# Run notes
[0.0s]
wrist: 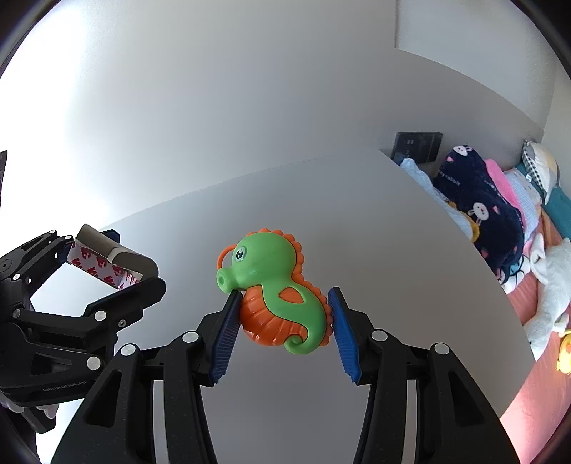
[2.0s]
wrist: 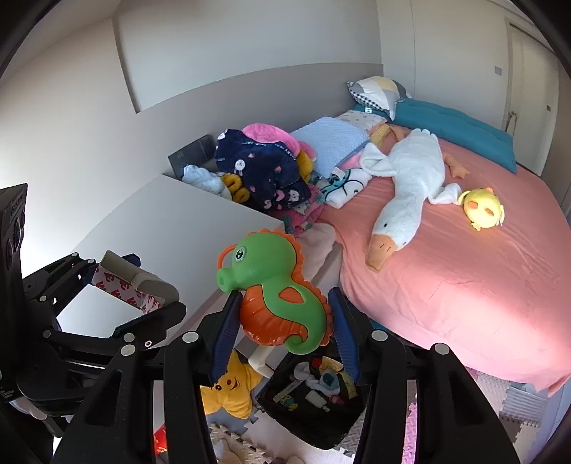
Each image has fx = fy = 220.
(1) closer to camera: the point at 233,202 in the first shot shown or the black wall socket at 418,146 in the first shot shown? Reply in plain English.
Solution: In the depth comparison of the point at 233,202 in the first shot shown and the black wall socket at 418,146 in the first shot shown, the closer one is the point at 233,202 in the first shot shown.
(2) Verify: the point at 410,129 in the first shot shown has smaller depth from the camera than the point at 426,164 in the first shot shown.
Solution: Yes.
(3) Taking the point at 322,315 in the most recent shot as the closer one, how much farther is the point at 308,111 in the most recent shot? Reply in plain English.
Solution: Measured from the camera, the point at 308,111 in the most recent shot sits behind the point at 322,315 in the most recent shot by 969 mm.
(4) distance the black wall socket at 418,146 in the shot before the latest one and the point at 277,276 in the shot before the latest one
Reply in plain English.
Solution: The black wall socket at 418,146 in the shot before the latest one and the point at 277,276 in the shot before the latest one sit about 492 mm from each other.
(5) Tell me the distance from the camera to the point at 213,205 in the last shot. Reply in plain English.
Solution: The estimated depth of the point at 213,205 in the last shot from the camera is 421 mm.
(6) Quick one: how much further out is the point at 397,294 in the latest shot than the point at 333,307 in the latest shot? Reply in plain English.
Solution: Behind the point at 333,307 in the latest shot, at a greater camera distance, sits the point at 397,294 in the latest shot, by 563 mm.
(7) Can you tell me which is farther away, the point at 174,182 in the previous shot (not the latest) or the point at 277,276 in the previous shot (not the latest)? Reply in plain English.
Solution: Of the point at 174,182 in the previous shot (not the latest) and the point at 277,276 in the previous shot (not the latest), the one sitting further away is the point at 174,182 in the previous shot (not the latest).
